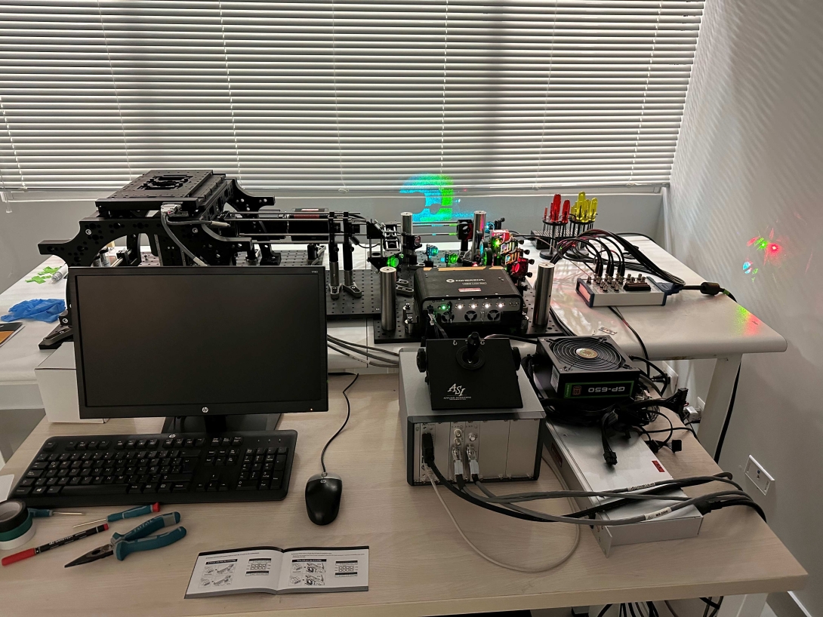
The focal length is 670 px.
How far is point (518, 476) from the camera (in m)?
1.14
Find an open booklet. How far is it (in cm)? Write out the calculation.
Location: (281, 571)
Edges: (192, 574), (368, 568)
Size in pixels = √((368 - 192)² + (574 - 568)²) = 176 px
Real size ≈ 25.9 cm
Depth = focal length · real size / size in pixels = 670 · 25.9 / 176 = 98.6 cm
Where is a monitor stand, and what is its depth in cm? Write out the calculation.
Location: (220, 423)
Edges: (163, 425), (279, 421)
Size in pixels = √((279 - 163)² + (425 - 421)²) = 116 px
Real size ≈ 21.8 cm
Depth = focal length · real size / size in pixels = 670 · 21.8 / 116 = 125.9 cm
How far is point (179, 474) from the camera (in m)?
1.12
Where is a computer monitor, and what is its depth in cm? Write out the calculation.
Location: (199, 342)
Edges: (75, 339), (325, 342)
Size in pixels = √((325 - 75)² + (342 - 339)²) = 250 px
Real size ≈ 43.3 cm
Depth = focal length · real size / size in pixels = 670 · 43.3 / 250 = 116.0 cm
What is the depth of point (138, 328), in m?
1.15
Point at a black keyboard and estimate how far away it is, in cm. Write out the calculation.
Location: (158, 470)
Edges: (18, 482), (292, 460)
Size in pixels = √((292 - 18)² + (482 - 460)²) = 275 px
Real size ≈ 46.5 cm
Depth = focal length · real size / size in pixels = 670 · 46.5 / 275 = 113.3 cm
